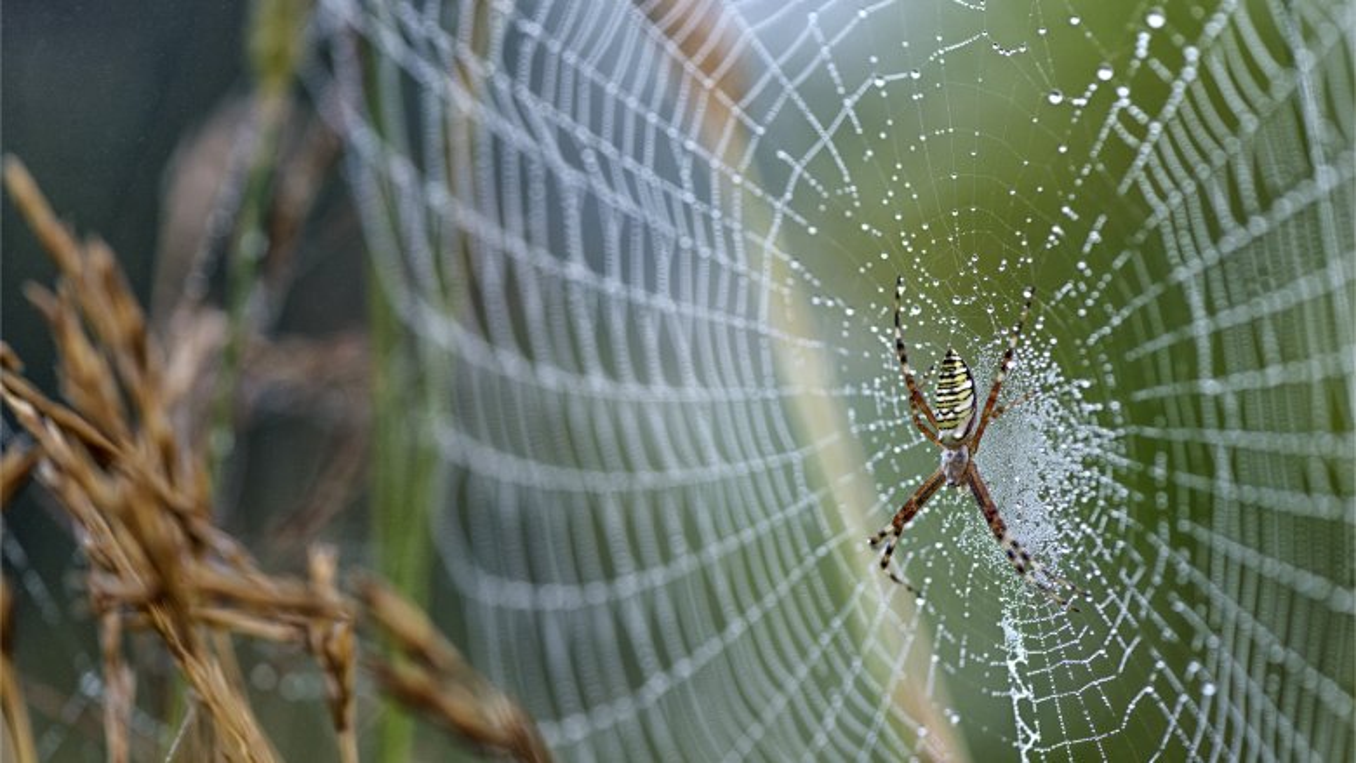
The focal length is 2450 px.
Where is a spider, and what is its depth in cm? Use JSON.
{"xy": [962, 451], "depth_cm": 28.0}
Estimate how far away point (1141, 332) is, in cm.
37.3
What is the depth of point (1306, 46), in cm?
36.9
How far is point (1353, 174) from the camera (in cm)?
36.9
